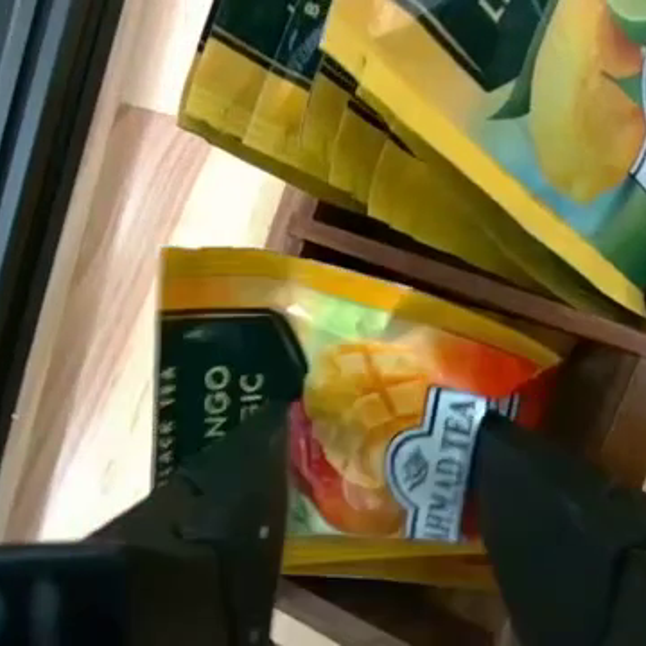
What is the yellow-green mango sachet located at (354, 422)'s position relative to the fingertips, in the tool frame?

0.6 centimetres left / 0.7 centimetres up / 1.0 centimetres back

